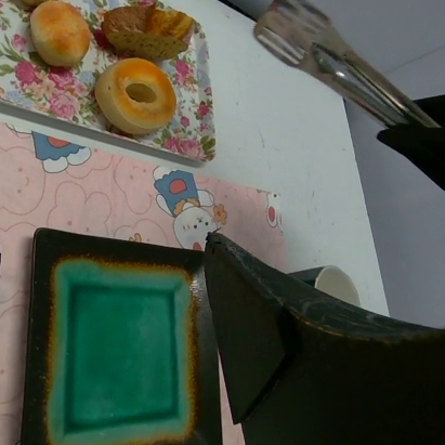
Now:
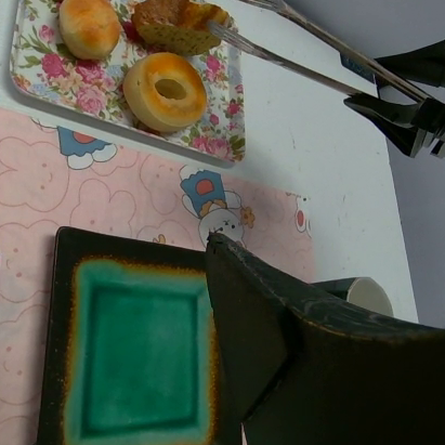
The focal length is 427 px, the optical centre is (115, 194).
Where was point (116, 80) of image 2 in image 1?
[88, 86]
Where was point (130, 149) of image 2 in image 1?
[104, 152]
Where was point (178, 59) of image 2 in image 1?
[147, 64]
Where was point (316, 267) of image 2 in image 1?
[289, 260]
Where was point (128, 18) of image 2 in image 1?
[98, 26]
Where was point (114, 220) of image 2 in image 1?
[90, 221]
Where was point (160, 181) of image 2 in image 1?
[134, 182]
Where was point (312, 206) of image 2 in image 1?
[282, 201]
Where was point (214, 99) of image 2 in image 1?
[184, 101]
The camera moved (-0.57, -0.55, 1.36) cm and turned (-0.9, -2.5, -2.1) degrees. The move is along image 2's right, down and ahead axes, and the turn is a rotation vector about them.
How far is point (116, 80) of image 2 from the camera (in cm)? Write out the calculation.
Same point in image 1: (88, 86)
Lens distortion: small
Without the rotation = (88, 86) rotated by (0.9, 2.5, 2.1) degrees = (111, 78)
Disparity in x = 111 - 116 = -5 px, too small to triangulate
Estimated depth ≈ 44.7 cm
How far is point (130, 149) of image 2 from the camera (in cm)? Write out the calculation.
Same point in image 1: (104, 152)
Lens distortion: small
Without the rotation = (104, 152) rotated by (0.9, 2.5, 2.1) degrees = (124, 145)
Disparity in x = 124 - 130 = -6 px, too small to triangulate
Estimated depth ≈ 43.7 cm
